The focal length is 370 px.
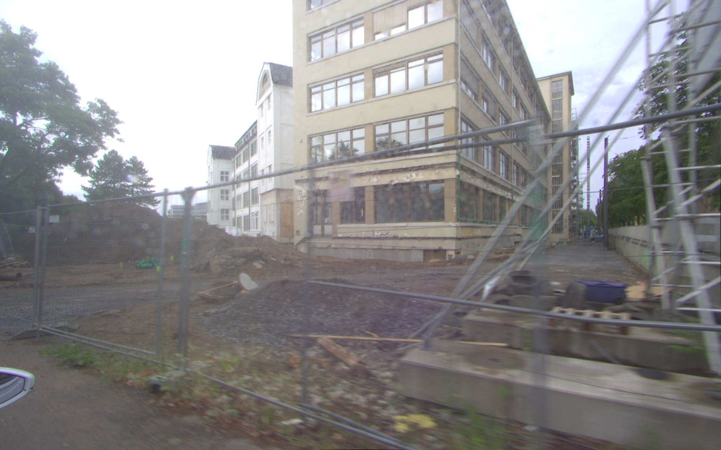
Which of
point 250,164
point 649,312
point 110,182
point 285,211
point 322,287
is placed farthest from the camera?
point 110,182

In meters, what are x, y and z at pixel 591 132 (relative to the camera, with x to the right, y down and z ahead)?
(1.12, -0.46, 1.79)

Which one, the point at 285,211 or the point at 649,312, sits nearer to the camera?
the point at 649,312

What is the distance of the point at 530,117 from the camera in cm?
187

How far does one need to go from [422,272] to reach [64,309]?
11095mm

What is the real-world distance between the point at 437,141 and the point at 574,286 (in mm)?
9292

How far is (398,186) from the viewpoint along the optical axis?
25581mm

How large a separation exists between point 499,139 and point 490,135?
46mm

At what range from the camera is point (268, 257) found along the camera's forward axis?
16.1 meters

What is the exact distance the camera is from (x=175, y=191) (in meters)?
4.06

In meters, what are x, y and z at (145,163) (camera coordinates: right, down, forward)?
(-44.17, -13.54, 75.46)

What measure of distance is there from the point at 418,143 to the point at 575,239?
74613 millimetres

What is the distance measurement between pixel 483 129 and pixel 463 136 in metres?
0.11

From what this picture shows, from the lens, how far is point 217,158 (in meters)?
79.5

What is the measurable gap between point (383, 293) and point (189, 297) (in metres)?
4.32

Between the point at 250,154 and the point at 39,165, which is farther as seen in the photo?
the point at 250,154

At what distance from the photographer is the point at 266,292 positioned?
23.5 ft

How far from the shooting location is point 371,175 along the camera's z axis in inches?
1019

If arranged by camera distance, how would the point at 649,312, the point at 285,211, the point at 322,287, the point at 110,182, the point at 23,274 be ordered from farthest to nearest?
the point at 110,182 > the point at 285,211 > the point at 23,274 > the point at 322,287 > the point at 649,312

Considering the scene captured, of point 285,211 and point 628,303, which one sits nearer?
point 628,303

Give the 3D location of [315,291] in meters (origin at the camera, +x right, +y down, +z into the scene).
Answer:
(-0.88, 1.10, 7.12)

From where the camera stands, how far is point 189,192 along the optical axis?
3840 mm

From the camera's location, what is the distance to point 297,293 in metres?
7.08
